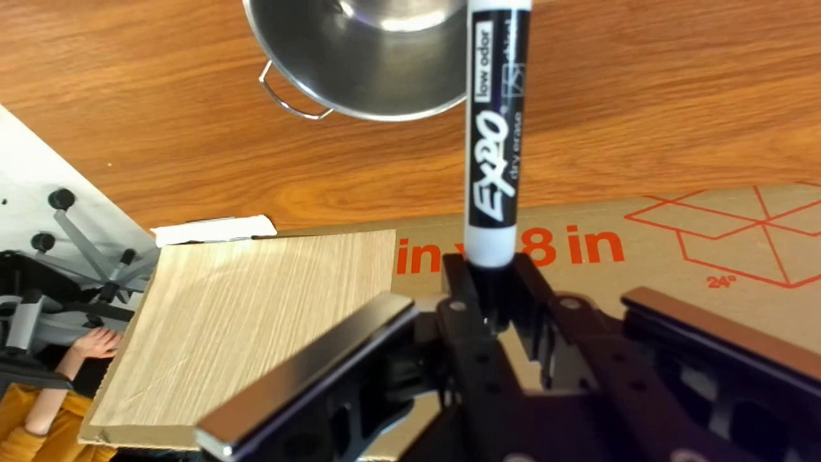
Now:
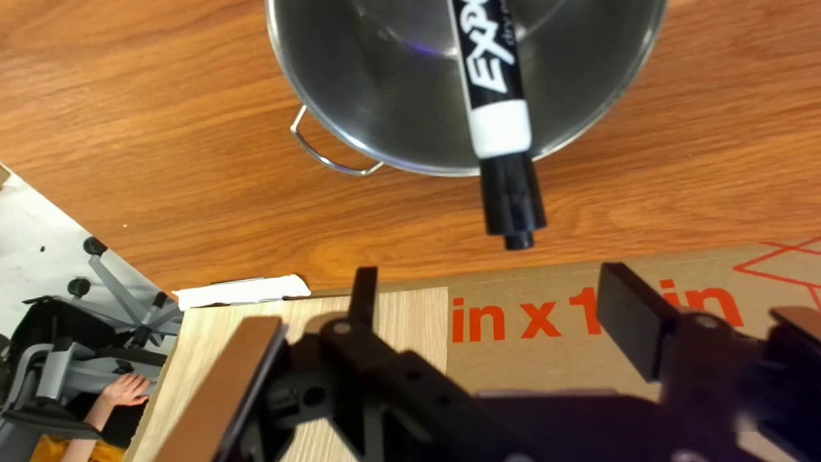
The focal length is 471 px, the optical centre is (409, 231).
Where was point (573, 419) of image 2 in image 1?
on the gripper
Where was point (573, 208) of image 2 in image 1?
hidden
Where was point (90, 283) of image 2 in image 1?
[54, 239]
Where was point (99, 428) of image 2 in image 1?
[70, 378]
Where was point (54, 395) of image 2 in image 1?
[24, 346]
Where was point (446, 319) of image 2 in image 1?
[392, 256]
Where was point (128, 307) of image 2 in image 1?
[95, 263]
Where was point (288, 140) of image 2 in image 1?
[258, 92]
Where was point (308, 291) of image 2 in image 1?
[274, 231]
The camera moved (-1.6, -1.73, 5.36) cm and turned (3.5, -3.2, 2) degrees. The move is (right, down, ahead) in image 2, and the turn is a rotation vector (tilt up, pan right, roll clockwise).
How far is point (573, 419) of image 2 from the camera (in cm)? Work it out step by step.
Match in image 1: it moves with the camera, so can't triangulate
Estimated depth ~ 8.9 cm
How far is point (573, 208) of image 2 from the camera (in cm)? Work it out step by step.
Match in image 1: hidden, so can't triangulate
Estimated depth ~ 26.2 cm
